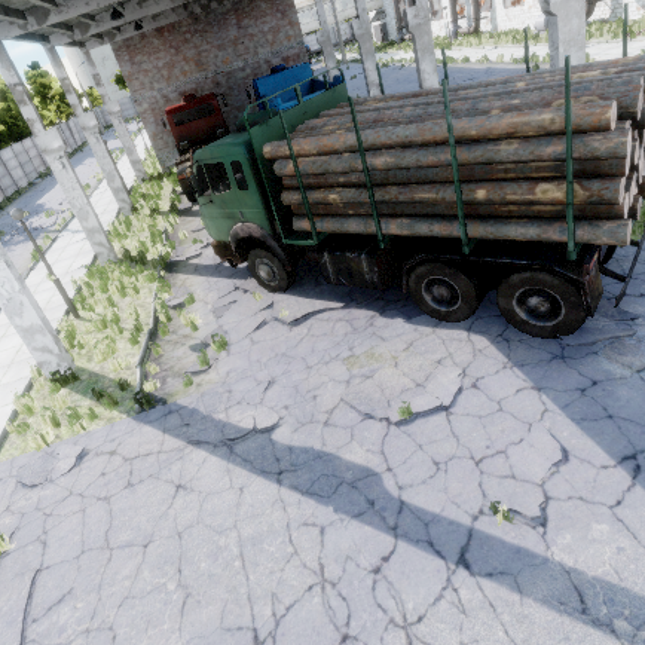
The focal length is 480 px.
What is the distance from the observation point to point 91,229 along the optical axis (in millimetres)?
15930

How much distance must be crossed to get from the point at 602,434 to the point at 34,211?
33065 mm

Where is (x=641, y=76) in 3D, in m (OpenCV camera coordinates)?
(4.03, -3.15, 6.19)

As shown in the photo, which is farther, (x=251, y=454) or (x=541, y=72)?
(x=541, y=72)

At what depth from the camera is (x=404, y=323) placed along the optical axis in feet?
30.4

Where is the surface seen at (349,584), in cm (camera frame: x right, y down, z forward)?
(27, 285, 555)

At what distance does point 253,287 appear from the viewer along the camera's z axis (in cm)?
1195

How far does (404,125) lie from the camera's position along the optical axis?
23.0ft

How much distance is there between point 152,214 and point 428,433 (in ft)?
55.7

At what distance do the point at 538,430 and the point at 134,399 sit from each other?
6.72m

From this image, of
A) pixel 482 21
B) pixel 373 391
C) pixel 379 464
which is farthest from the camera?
pixel 482 21

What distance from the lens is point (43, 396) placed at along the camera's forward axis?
33.7 feet

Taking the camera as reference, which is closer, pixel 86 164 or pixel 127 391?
pixel 127 391

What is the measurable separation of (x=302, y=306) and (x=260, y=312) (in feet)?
3.48

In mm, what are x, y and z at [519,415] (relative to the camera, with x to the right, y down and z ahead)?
(2647, 1227, 6905)

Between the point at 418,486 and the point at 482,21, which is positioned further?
the point at 482,21

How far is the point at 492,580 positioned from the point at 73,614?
494 cm

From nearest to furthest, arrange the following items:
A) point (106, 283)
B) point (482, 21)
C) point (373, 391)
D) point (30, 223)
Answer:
point (373, 391), point (106, 283), point (30, 223), point (482, 21)

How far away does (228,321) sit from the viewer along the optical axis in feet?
36.0

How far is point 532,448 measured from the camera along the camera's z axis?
251 inches

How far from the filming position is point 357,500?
6389 mm

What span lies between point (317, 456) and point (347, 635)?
2325 mm

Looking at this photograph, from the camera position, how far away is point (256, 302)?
11.3m
